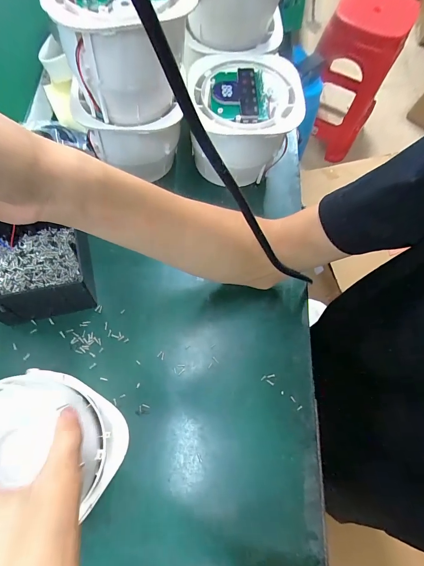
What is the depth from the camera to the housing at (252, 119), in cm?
39.6
